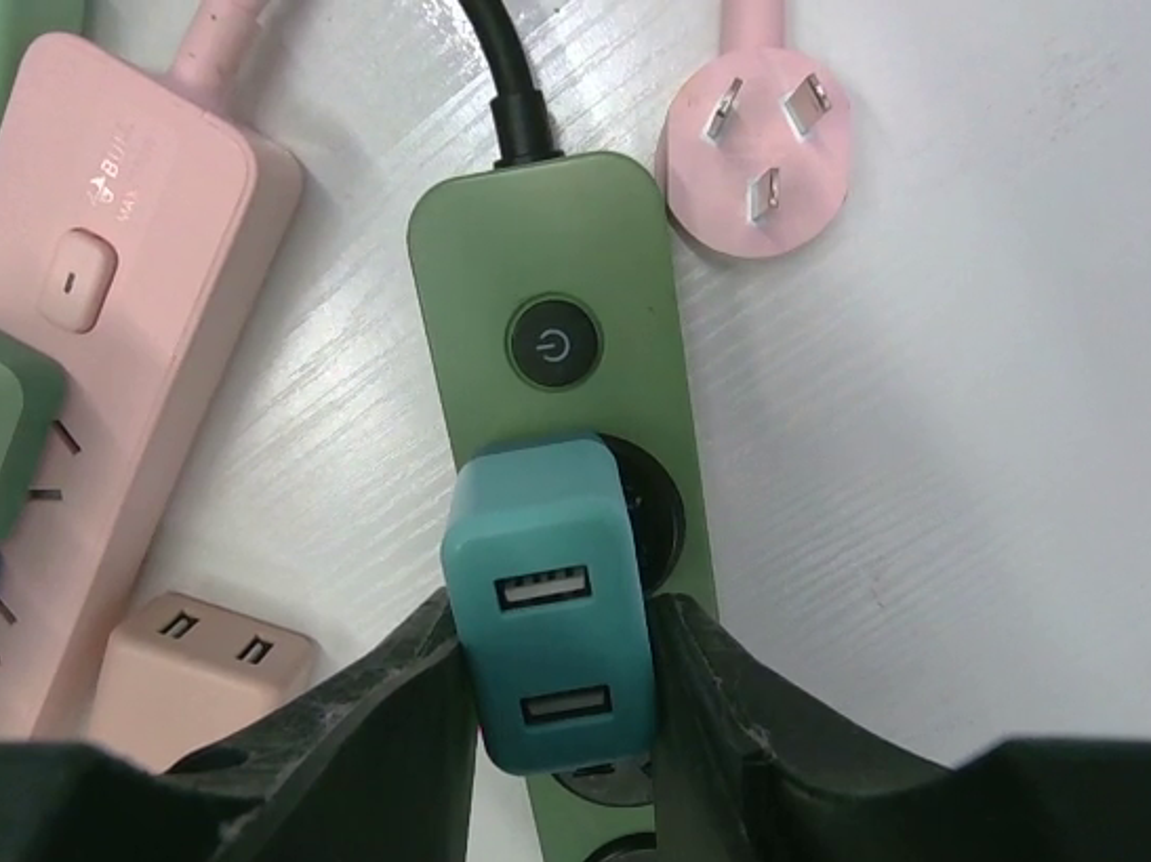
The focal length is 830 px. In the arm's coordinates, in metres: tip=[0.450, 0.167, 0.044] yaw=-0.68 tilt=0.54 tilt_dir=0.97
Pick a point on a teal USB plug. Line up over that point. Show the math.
Teal USB plug: at (539, 547)
Going straight down, the gripper lands at: (565, 601)
Error right in the picture ≈ -0.002 m
Error up in the picture ≈ 0.024 m
Picture right, in the arm's axes = (cos(yaw), sin(yaw)) = (cos(-0.68), sin(-0.68)) = (0.778, -0.629)
Picture up, in the arm's axes = (-sin(yaw), cos(yaw)) = (0.629, 0.778)
Move = error right × picture right + error up × picture up = -0.002 × (0.778, -0.629) + 0.024 × (0.629, 0.778) = (0.014, 0.020) m
Target = tip + move = (0.450, 0.167) + (0.014, 0.020) = (0.464, 0.187) m
Distance to move = √(0.014² + 0.020²) = 0.024 m
Lined up before the move (within 0.02 m)? 0.024 ≥ 0.02, so no
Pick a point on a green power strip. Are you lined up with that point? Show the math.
Green power strip: at (539, 261)
Going straight down, the gripper lands at: (565, 601)
Error right in the picture ≈ -0.006 m
Error up in the picture ≈ 0.058 m
Picture right, in the arm's axes = (cos(yaw), sin(yaw)) = (cos(-0.68), sin(-0.68)) = (0.778, -0.629)
Picture up, in the arm's axes = (-sin(yaw), cos(yaw)) = (0.629, 0.778)
Move = error right × picture right + error up × picture up = -0.006 × (0.778, -0.629) + 0.058 × (0.629, 0.778) = (0.032, 0.049) m
Target = tip + move = (0.450, 0.167) + (0.032, 0.049) = (0.482, 0.216) m
Distance to move = √(0.032² + 0.049²) = 0.059 m
Lined up (within 0.02 m)? 0.059 ≥ 0.02, so no
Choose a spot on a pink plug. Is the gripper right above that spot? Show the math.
Pink plug: at (756, 146)
Going straight down, the gripper lands at: (565, 601)
Error right in the picture ≈ 0.031 m
Error up in the picture ≈ 0.078 m
Picture right, in the arm's axes = (cos(yaw), sin(yaw)) = (cos(-0.68), sin(-0.68)) = (0.778, -0.629)
Picture up, in the arm's axes = (-sin(yaw), cos(yaw)) = (0.629, 0.778)
Move = error right × picture right + error up × picture up = 0.031 × (0.778, -0.629) + 0.078 × (0.629, 0.778) = (0.073, 0.041) m
Target = tip + move = (0.450, 0.167) + (0.073, 0.041) = (0.523, 0.208) m
Distance to move = √(0.073² + 0.041²) = 0.084 m
Lined up (within 0.02 m)? 0.084 ≥ 0.02, so no
